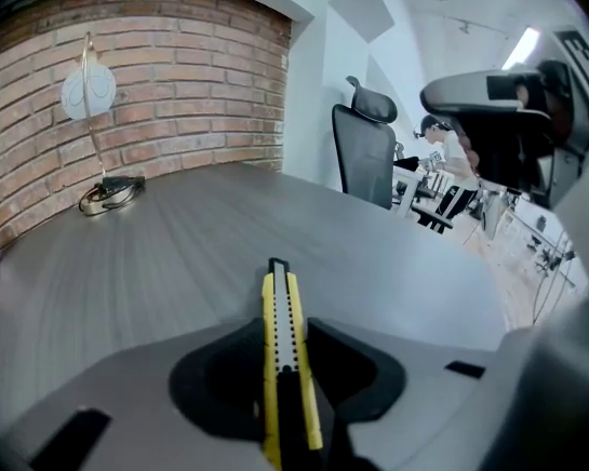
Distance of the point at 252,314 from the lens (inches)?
4.4 inches
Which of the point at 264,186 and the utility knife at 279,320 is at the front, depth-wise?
the utility knife at 279,320
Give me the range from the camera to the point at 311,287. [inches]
5.5 inches
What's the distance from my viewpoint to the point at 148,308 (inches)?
3.9 inches
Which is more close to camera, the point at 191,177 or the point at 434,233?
the point at 434,233
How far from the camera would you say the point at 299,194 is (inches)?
12.9 inches
